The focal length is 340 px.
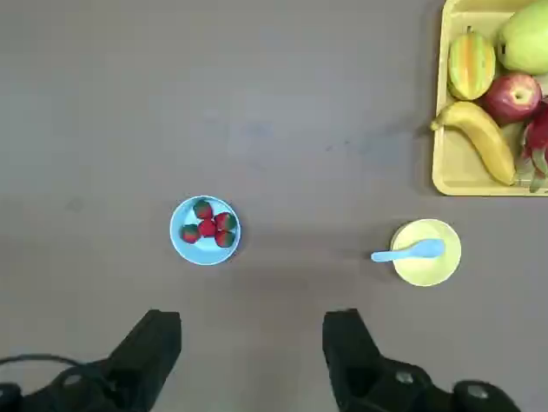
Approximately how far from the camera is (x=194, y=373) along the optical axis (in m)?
0.650

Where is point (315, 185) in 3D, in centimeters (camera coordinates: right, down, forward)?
(7.5, -3.7, 60.5)

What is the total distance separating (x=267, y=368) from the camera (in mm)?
648

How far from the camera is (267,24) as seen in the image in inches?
22.57

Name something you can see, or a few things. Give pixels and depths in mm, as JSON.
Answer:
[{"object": "yellow bowl", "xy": [438, 271], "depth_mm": 585}]

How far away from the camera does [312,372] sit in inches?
25.51

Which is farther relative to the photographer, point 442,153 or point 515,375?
point 515,375

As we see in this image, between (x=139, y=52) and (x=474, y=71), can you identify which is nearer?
(x=474, y=71)

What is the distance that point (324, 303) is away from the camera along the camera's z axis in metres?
0.631

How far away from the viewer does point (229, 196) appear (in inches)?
23.90

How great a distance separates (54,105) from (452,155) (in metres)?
0.709

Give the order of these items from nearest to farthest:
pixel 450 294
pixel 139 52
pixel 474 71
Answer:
pixel 474 71 < pixel 139 52 < pixel 450 294

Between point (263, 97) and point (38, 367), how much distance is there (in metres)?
0.674

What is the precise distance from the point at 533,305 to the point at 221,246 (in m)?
0.600

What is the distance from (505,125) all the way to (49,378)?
0.972 metres

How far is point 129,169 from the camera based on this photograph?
0.602 meters

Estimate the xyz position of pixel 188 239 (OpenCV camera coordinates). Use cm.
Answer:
(-14.7, 5.8, 58.2)

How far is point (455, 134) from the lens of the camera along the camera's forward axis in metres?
0.590
